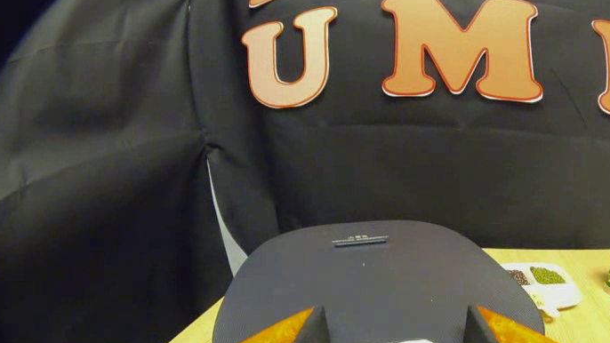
Query: For this photo, is the spot at pixel [450, 311] or the spot at pixel [207, 211] closer to the camera?
Result: the spot at pixel [450, 311]
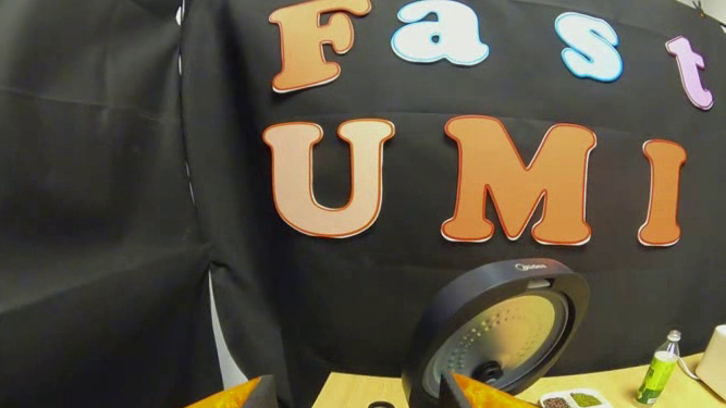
Query: For this photo, is the spot at pixel [189, 244] or the spot at pixel [492, 119] closer to the camera?
Result: the spot at pixel [492, 119]
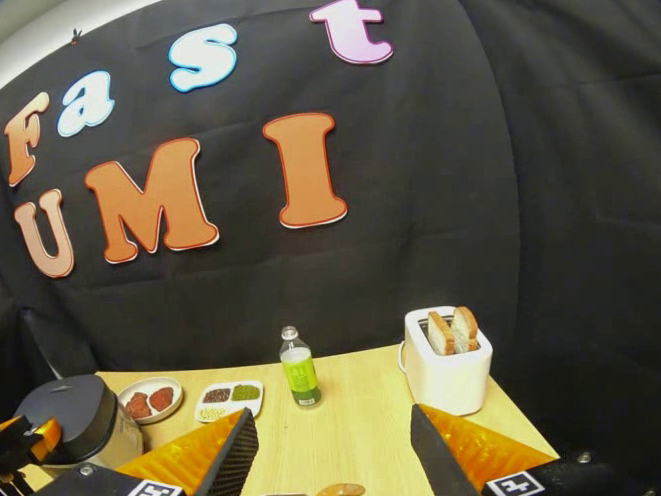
Query: For this photo, is the spot at pixel [327, 459] or the spot at pixel [214, 343] closer to the camera?
Result: the spot at pixel [327, 459]
